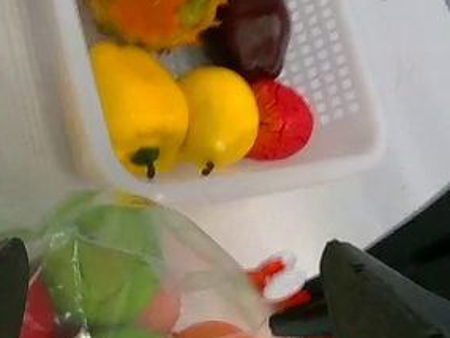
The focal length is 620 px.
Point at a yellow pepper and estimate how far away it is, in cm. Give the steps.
Position in the image: (144, 105)
Opposite edges: (129, 46), (161, 171)
Apparent size = sqrt((161 - 129)^2 + (171 - 46)^2) = 129 px
Actual size: about 8.9 cm
Depth = focal length * actual size / apparent size = 620 * 8.9 / 129 = 42.8 cm
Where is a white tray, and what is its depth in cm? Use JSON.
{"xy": [322, 68], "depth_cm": 51.4}
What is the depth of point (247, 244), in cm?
51.2
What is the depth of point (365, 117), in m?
0.489
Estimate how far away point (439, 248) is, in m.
0.194
